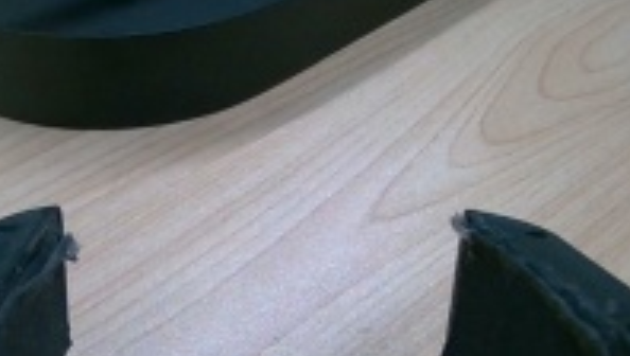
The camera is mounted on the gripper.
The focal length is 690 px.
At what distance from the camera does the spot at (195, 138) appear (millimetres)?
Approx. 188 millimetres.
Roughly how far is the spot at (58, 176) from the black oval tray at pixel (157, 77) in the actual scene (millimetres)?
Approx. 37 millimetres.
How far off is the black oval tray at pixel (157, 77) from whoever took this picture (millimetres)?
Approx. 179 millimetres.
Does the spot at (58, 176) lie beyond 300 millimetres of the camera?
No.
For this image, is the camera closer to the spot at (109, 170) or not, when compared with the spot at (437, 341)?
No.
